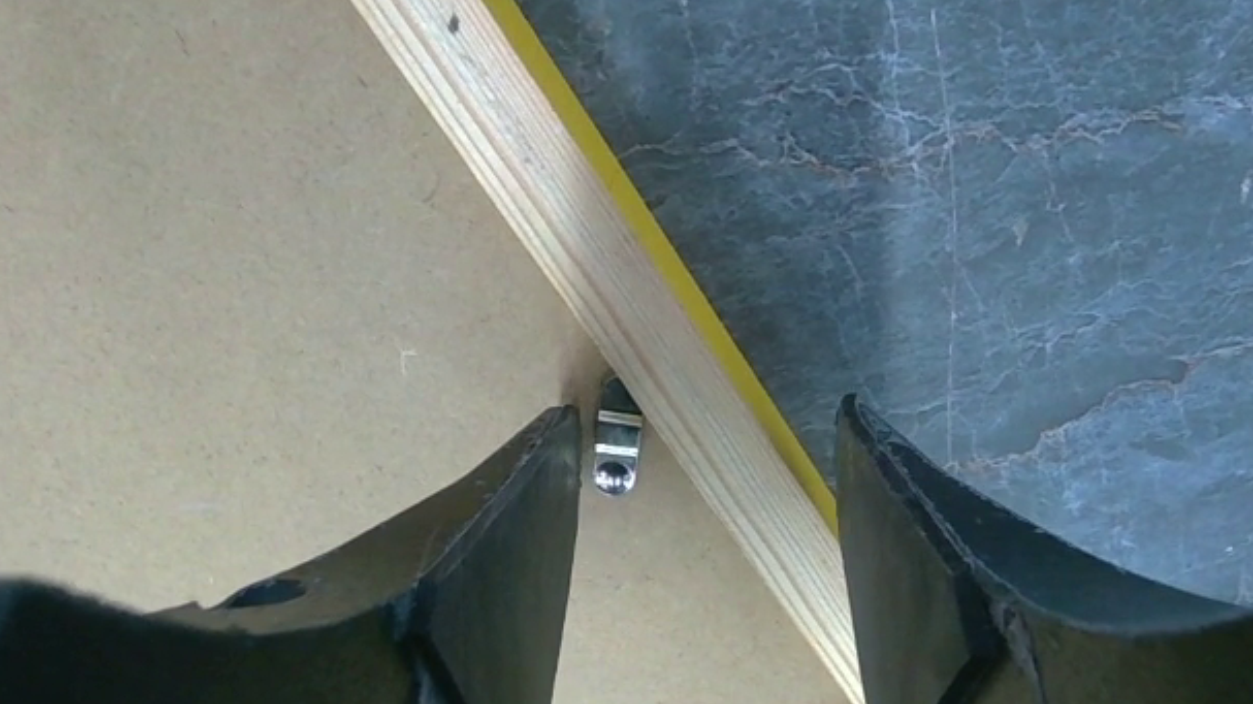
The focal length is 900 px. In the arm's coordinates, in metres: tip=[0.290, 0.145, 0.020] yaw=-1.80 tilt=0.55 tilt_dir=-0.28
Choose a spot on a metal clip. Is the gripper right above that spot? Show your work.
Metal clip: at (616, 444)
Spot straight below the gripper: (706, 422)
Error right in the picture: about -0.016 m
Error up in the picture: about -0.007 m
Picture right, in the arm's axes = (cos(yaw), sin(yaw)) = (cos(-1.80), sin(-1.80)) = (-0.227, -0.974)
Picture up, in the arm's axes = (-sin(yaw), cos(yaw)) = (0.974, -0.227)
Move = error right * picture right + error up * picture up = -0.016 * (-0.227, -0.974) + (-0.007) * (0.974, -0.227) = (-0.003, 0.017) m
Goal = tip + move = (0.290, 0.145) + (-0.003, 0.017) = (0.287, 0.162) m
Length of the move = sqrt((-0.003)^2 + 0.017^2) = 0.017 m
Lined up (within 0.02 m)? 0.017 < 0.02, so yes
